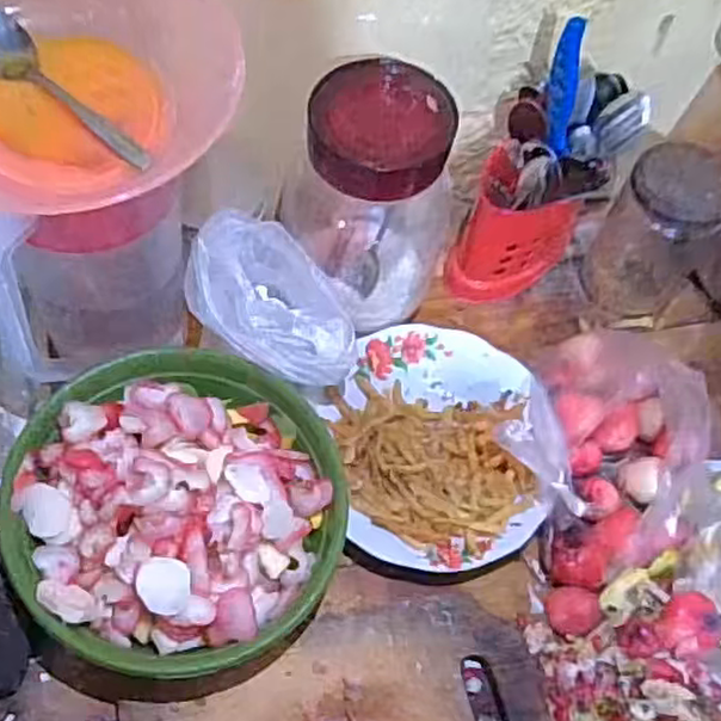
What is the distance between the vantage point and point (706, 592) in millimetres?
614

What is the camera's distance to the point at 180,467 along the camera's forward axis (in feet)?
1.786

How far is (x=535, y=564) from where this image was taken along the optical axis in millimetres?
631

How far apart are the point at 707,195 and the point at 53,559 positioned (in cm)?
56.8

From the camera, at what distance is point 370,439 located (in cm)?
64.4

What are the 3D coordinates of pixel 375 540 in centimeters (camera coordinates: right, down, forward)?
(1.0, 14.1, 60.2)

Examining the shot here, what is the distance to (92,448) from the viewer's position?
559 millimetres

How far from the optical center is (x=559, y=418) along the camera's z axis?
66.3cm

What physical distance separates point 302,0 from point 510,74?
188 millimetres

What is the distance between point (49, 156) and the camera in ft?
1.625

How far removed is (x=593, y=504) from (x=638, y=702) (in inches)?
6.01

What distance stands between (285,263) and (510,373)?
0.208m

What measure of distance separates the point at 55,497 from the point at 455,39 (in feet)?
1.510

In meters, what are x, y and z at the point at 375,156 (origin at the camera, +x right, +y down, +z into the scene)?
(0.006, -0.133, 0.580)

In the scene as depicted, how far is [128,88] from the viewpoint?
0.531m

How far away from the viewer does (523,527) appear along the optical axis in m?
0.614

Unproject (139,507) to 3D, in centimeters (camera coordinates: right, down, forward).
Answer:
(-15.3, 10.3, 52.5)

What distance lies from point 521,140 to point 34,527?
0.495 m
